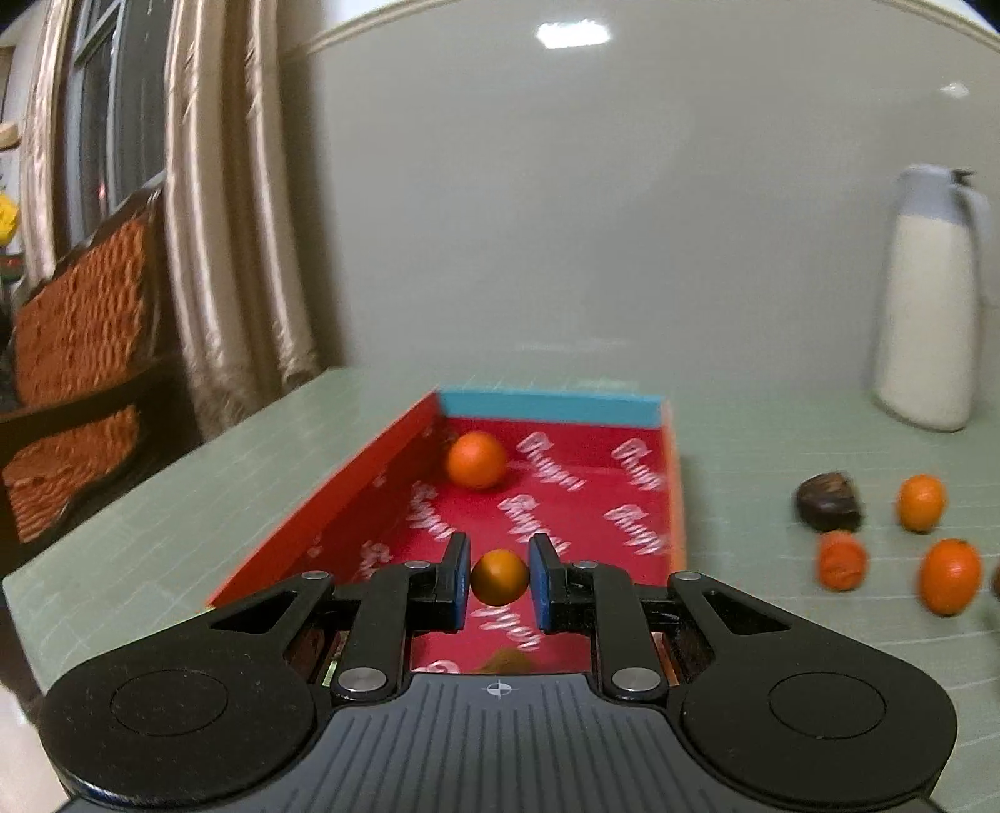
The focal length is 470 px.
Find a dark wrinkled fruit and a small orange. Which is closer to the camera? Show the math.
Dark wrinkled fruit: at (828, 503), depth: about 22.5 cm
Small orange: at (498, 583), depth: about 12.5 cm
Compare the depths: 12.5 < 22.5
Closer: small orange
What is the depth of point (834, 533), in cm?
19.5
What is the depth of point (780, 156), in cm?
38.2
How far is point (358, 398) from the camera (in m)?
0.515
